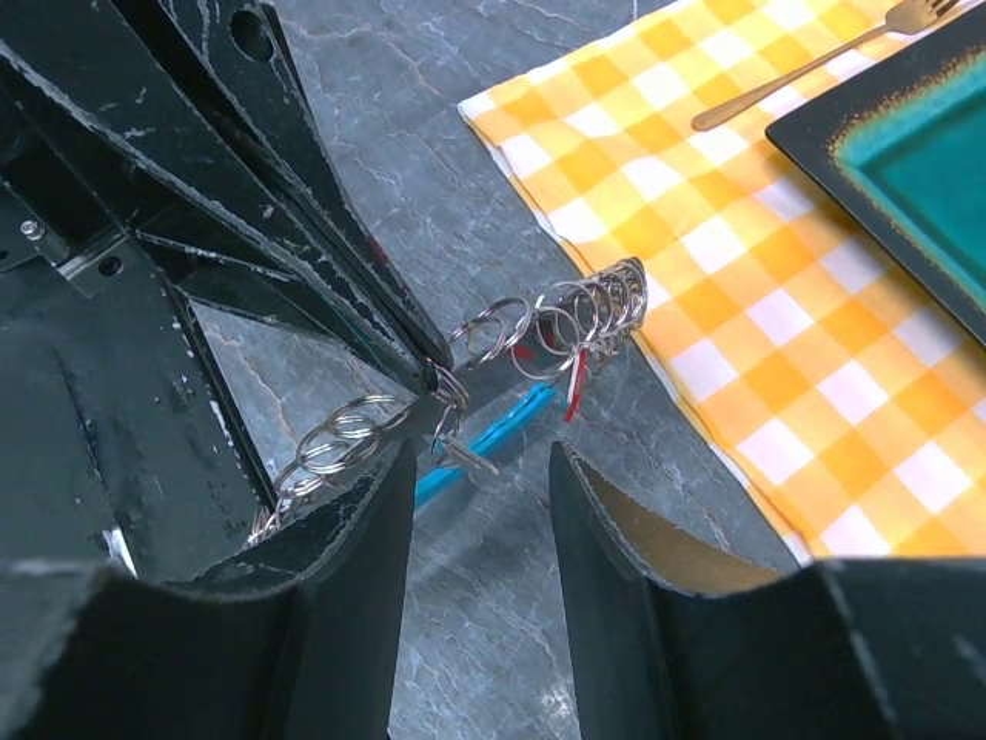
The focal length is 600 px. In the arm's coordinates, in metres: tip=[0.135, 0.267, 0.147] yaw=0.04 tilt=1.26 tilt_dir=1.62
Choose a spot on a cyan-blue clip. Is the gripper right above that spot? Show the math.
Cyan-blue clip: at (539, 400)
Where the gripper would land: (494, 532)
Gap right in the picture: about 0.022 m
Gap up in the picture: about 0.059 m
Picture right, in the arm's axes = (cos(yaw), sin(yaw)) = (cos(0.04), sin(0.04)) = (0.999, 0.040)
Picture up, in the arm's axes = (-sin(yaw), cos(yaw)) = (-0.040, 0.999)
Move = gap right * picture right + gap up * picture up = 0.022 * (0.999, 0.040) + 0.059 * (-0.040, 0.999) = (0.020, 0.060) m
Target = tip + move = (0.135, 0.267) + (0.020, 0.060) = (0.155, 0.327) m
Length of the move = sqrt(0.020^2 + 0.060^2) = 0.063 m
Lined up (within 0.02 m)? 0.063 >= 0.02, so no
